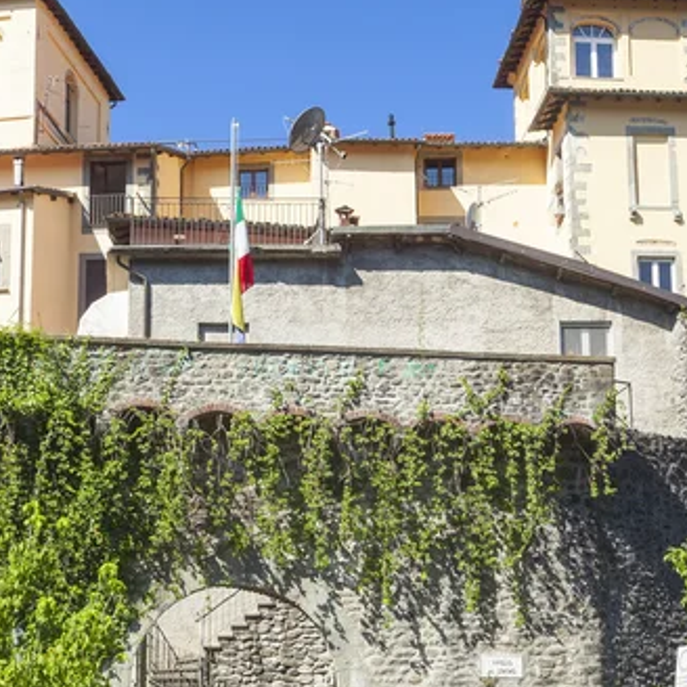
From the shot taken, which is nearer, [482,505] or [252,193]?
[482,505]

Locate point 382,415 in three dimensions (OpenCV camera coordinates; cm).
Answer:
(43, 81, 1726)

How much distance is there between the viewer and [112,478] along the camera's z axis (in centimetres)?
1640

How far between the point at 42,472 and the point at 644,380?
13.0 m

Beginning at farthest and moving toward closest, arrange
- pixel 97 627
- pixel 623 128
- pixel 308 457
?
pixel 623 128 → pixel 308 457 → pixel 97 627

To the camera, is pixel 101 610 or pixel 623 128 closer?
pixel 101 610

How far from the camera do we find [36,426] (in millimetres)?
16333

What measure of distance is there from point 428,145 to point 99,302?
12.1 metres

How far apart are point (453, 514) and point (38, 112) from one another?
84.7 ft

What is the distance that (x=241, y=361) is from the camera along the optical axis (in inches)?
684

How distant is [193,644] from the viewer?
24188 millimetres

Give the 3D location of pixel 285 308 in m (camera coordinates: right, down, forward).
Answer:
(-0.92, -0.55, 24.54)

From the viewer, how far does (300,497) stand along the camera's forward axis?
17117 millimetres

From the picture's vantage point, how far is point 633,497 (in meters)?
18.4

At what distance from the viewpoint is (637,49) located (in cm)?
3864

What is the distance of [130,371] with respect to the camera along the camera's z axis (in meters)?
17.0

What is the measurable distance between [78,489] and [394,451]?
142 inches

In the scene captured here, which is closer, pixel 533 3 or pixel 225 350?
pixel 225 350

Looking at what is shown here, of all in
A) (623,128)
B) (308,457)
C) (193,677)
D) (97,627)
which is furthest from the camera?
(623,128)

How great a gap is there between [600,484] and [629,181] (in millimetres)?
19472

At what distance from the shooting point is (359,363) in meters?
17.7

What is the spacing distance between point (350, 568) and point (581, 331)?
10.0 metres

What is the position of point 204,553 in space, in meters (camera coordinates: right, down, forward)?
(-1.52, 2.30, 16.68)
